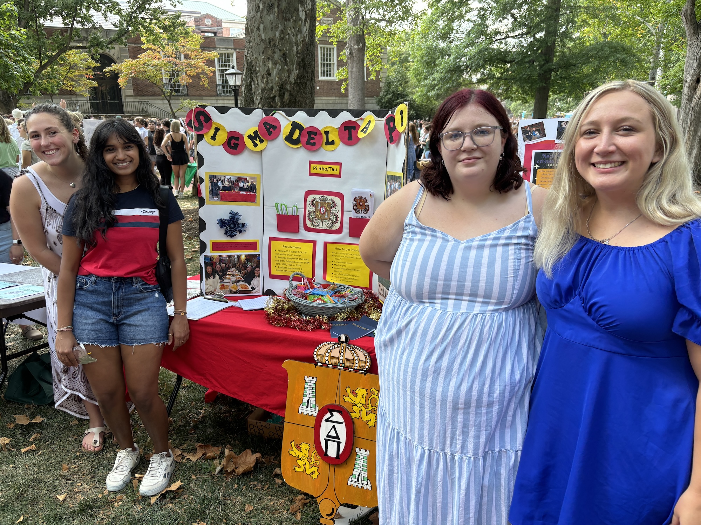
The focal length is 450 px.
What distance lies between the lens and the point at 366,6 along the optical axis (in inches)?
521

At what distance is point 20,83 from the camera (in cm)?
1367

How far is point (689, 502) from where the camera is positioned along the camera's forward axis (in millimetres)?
1128

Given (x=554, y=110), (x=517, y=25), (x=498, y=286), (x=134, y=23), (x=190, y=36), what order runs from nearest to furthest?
1. (x=498, y=286)
2. (x=517, y=25)
3. (x=134, y=23)
4. (x=190, y=36)
5. (x=554, y=110)

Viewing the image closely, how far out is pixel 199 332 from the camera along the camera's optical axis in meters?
2.55

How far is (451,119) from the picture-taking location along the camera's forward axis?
1.46m

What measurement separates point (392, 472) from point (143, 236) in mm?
1597

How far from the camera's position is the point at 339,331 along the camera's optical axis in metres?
2.29

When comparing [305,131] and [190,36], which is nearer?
[305,131]

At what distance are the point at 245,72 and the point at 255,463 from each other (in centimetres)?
267

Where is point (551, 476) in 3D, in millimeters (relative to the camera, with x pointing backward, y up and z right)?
(-1377, -652, 613)

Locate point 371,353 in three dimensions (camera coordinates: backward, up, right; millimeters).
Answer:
(-2139, -432, 99)

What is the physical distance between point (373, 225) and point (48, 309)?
2.19 meters

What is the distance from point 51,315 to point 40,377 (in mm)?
1057

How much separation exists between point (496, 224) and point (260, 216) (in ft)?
5.36

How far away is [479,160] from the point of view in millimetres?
1431

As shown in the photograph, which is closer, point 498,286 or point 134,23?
point 498,286

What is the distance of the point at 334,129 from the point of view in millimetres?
2504

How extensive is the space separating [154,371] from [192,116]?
56.0 inches

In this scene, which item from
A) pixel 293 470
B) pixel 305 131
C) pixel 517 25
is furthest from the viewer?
pixel 517 25

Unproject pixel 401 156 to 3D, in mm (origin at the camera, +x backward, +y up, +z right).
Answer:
(-2279, 536, 257)

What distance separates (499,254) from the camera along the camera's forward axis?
1.42 meters

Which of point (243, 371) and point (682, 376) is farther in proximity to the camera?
point (243, 371)
